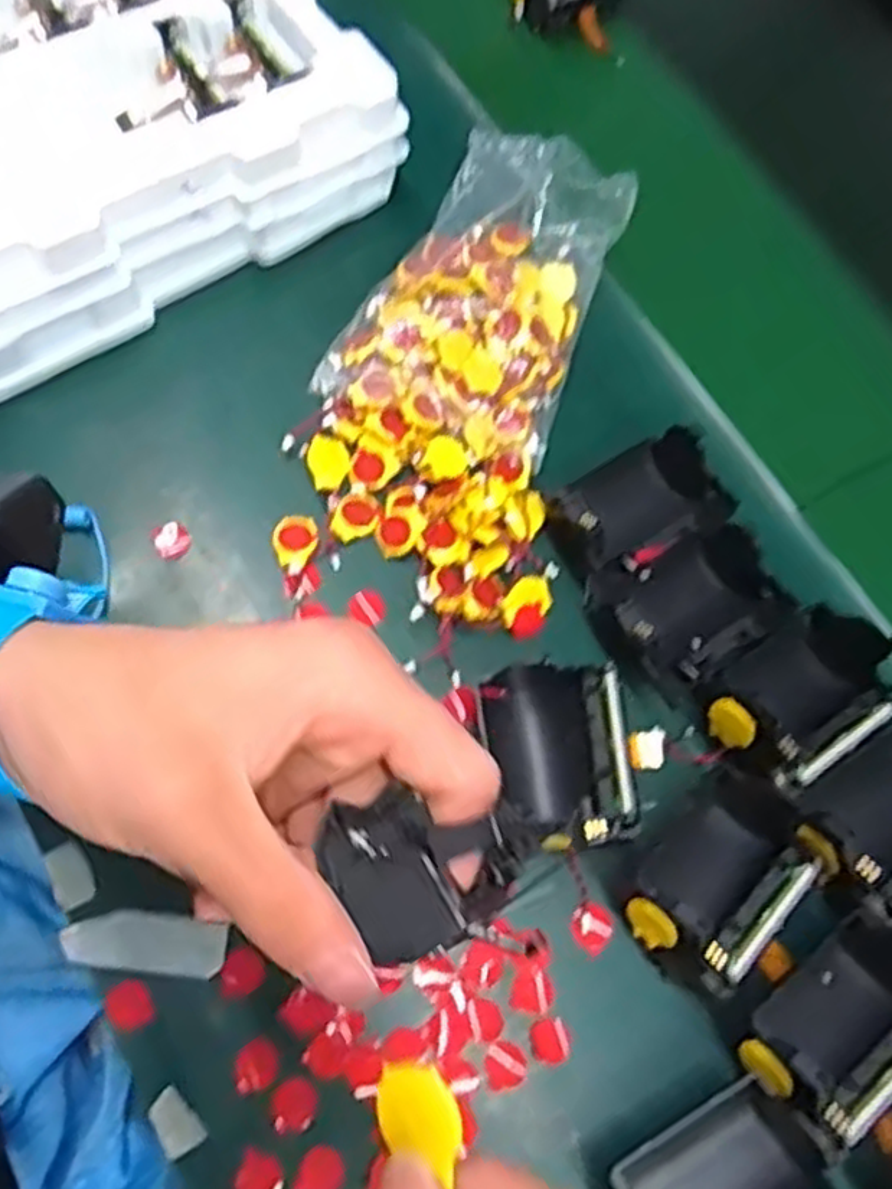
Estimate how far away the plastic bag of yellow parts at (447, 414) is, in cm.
41.8
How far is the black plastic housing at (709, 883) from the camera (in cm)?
33.8
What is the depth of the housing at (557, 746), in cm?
35.8
